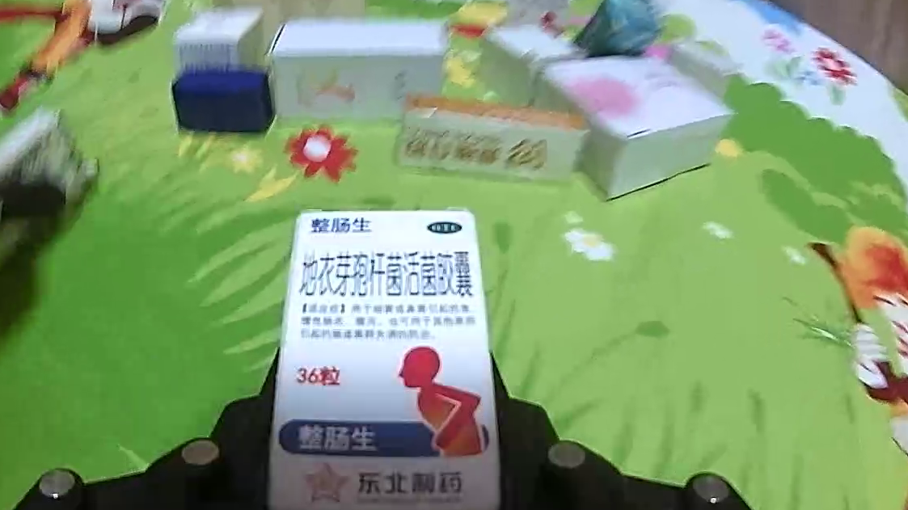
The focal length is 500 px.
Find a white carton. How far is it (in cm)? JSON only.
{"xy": [385, 439], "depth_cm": 8.3}
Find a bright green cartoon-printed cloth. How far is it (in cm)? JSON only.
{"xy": [793, 318], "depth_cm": 16.3}
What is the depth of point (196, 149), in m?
0.232
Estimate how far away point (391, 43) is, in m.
0.223
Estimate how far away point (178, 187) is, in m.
0.212
